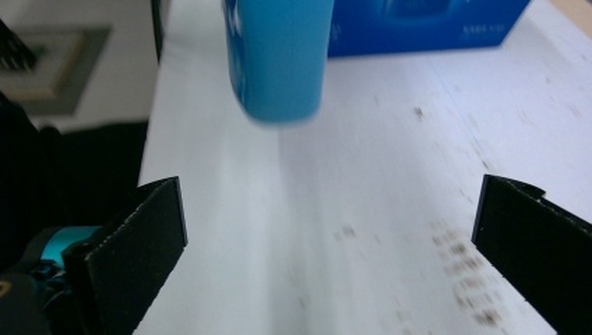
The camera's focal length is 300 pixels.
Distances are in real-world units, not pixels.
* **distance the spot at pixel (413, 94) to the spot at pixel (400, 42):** 60 mm
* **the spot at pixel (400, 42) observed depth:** 316 mm
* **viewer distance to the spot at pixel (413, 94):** 301 mm
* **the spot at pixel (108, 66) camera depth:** 1523 mm
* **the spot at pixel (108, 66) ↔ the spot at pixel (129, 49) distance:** 152 mm
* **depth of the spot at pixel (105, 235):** 64 mm
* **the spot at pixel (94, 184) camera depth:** 315 mm
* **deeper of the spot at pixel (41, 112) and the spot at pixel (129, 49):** the spot at pixel (129, 49)
